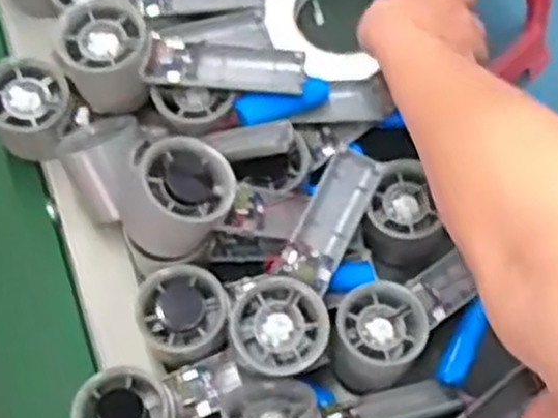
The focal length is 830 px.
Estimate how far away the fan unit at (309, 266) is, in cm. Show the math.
Opposite edges: (354, 149), (254, 372)
Physical size ≈ 15.3 cm
Size in the image = √((354 − 254)² + (372 − 149)²) = 244 px
Depth = focal length × physical size / size in the image = 830 × 15.3 / 244 = 52.0 cm
